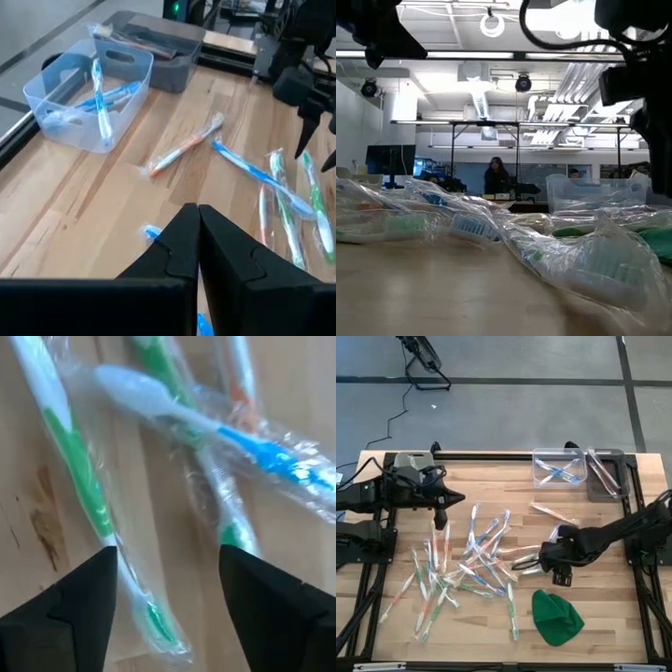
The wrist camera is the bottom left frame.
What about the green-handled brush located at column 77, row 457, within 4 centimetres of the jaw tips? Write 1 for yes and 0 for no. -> 0
